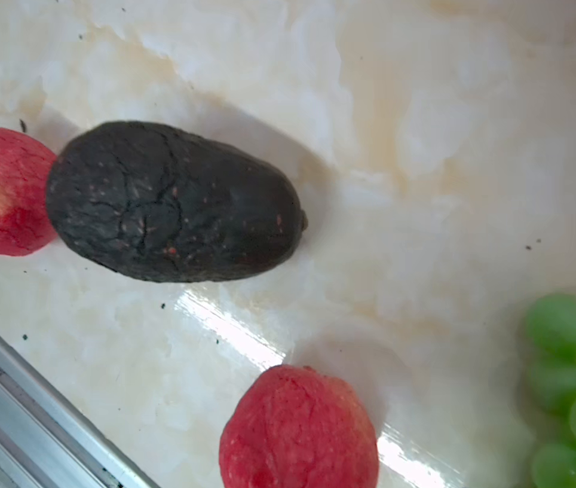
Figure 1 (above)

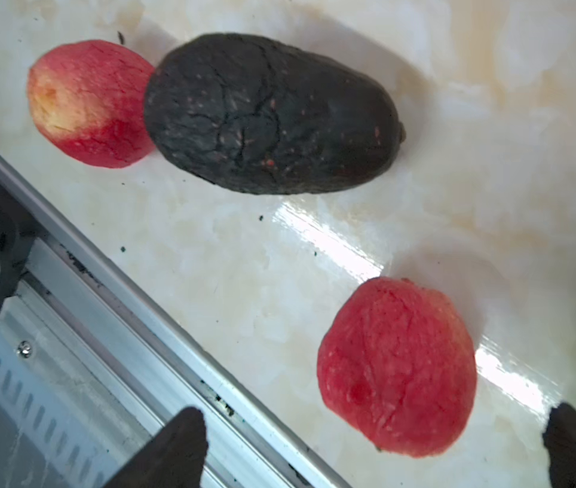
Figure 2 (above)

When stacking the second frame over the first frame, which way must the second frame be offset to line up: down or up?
down
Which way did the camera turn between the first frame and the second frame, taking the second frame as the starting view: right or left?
right
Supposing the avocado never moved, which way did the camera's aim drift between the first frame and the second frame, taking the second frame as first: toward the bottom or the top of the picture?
the top
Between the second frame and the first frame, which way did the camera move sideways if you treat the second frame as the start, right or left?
right
